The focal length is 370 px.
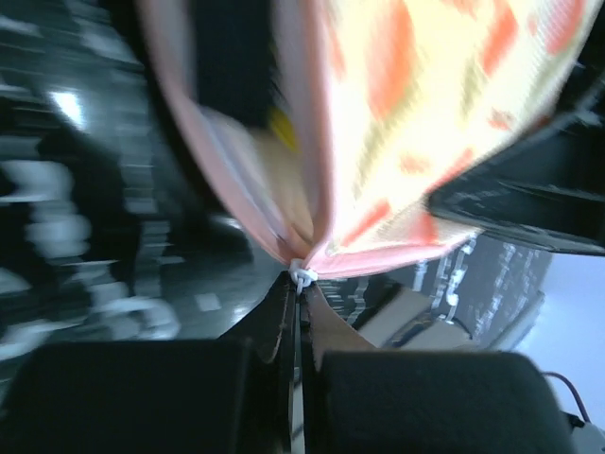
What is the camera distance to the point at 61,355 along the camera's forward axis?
0.03 m

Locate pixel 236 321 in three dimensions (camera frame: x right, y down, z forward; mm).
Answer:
(-30, 40, 164)

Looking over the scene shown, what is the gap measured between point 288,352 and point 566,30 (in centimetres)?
17.3

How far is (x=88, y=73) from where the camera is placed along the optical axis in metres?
0.09

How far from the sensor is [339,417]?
0.03 m

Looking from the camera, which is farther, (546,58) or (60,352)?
(546,58)

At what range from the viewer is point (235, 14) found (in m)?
0.09

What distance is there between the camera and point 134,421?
0.097 ft

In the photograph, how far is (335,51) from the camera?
0.321 ft

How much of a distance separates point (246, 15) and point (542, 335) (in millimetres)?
900

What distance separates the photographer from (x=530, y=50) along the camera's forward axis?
14.5 centimetres

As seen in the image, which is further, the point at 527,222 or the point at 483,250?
the point at 483,250

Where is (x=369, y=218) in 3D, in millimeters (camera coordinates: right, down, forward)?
(23, -4, 132)

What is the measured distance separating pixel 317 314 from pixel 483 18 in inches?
4.53

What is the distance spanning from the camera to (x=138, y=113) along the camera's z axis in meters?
0.10

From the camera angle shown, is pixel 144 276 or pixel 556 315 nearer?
pixel 144 276

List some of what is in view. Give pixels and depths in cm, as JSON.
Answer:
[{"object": "bag", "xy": [417, 131], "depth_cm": 12.8}, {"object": "yellow bra", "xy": [280, 128], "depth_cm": 10.8}]

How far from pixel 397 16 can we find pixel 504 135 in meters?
0.08
